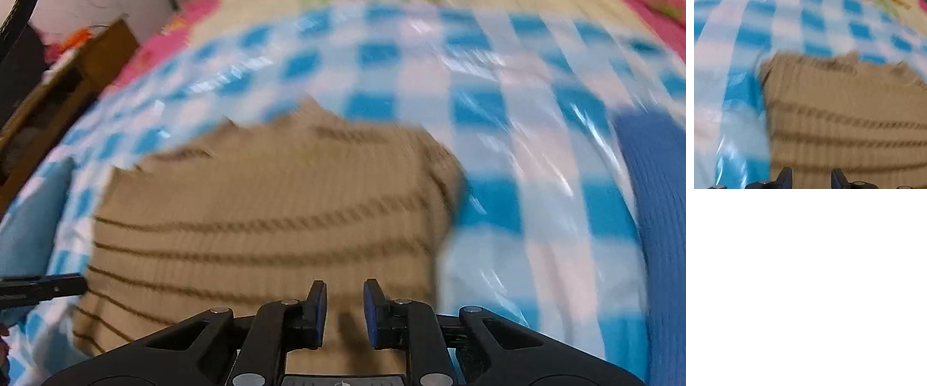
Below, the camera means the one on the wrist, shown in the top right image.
(1) How far does the camera sit from point (720, 57)? Answer in a sentence.
Solution: The depth is 9.7 in.
(2) How far does the camera sit from point (738, 25)? Answer in a sentence.
Solution: The depth is 12.1 in.
(3) How far does the camera sit from point (863, 149)? Answer in a sentence.
Solution: The depth is 8.0 in.
(4) How far does the camera sit from point (758, 175)? Answer in a sentence.
Solution: The depth is 6.7 in.
(5) How far does the camera sit from point (787, 105)? Answer in a sentence.
Solution: The depth is 8.3 in.
(6) How far does the camera sit from point (878, 89)? Answer in a sentence.
Solution: The depth is 11.2 in.
(7) Estimate how far from the lens point (750, 139) is. Tell me briefly.
Solution: 7.5 in or so.
